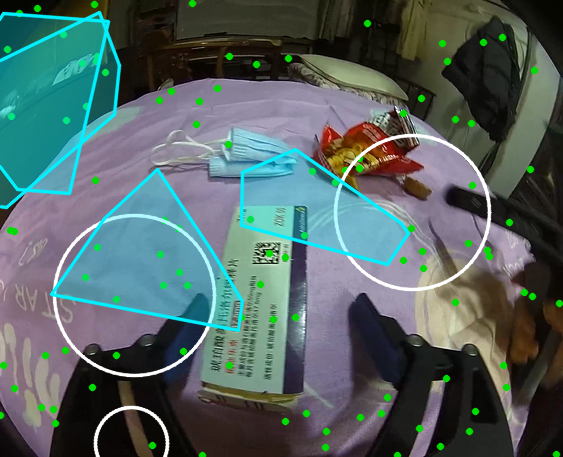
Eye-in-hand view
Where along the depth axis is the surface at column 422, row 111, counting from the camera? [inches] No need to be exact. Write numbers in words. forty-nine inches
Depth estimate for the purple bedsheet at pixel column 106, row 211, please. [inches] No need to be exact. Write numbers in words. five inches
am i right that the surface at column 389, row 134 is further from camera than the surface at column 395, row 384 yes
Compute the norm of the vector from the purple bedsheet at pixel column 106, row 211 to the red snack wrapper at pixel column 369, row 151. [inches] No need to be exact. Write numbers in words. nine inches
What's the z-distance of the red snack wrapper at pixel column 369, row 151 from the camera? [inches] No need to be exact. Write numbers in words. seven inches
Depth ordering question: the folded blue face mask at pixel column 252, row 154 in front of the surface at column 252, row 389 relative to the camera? no
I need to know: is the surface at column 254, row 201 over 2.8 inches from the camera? yes
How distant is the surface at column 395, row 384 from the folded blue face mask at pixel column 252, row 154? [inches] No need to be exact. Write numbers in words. seven inches
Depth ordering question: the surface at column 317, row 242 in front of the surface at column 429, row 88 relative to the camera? yes
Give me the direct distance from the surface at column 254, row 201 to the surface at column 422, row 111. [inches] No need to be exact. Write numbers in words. seventy-three inches
